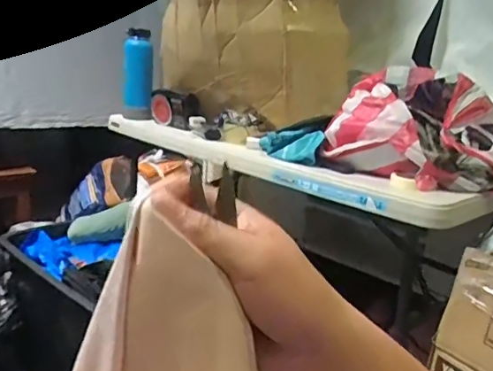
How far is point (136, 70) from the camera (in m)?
1.57
